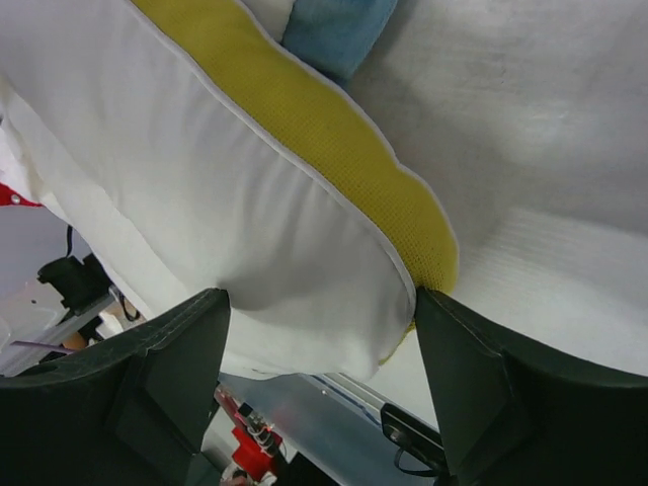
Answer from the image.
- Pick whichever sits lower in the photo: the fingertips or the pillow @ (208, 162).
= the fingertips
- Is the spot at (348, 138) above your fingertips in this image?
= yes
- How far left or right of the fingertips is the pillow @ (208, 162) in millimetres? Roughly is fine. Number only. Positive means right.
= -37
